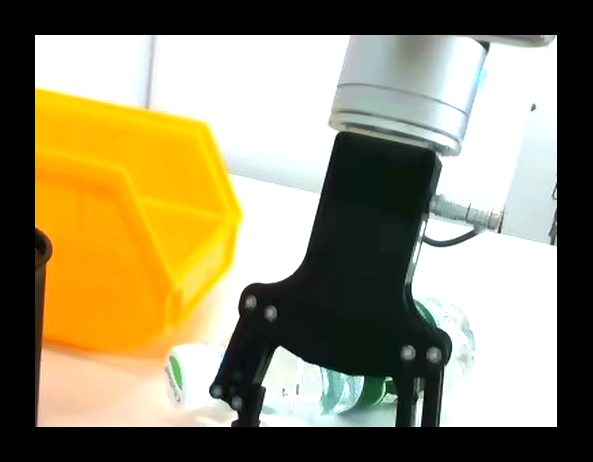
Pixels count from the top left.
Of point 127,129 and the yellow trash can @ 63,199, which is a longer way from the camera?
Point 127,129 sits farther back.
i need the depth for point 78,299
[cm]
It's about 47.1 centimeters away.
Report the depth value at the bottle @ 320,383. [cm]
I'd say 42.8 centimeters.
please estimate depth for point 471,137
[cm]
I'd say 83.9 centimeters.
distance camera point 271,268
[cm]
I'd estimate 65.4 centimeters.
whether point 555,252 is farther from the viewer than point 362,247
Yes
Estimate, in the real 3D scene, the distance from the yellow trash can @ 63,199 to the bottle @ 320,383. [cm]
approx 16.9 centimeters
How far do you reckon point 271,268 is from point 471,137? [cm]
About 29.5 centimeters apart.
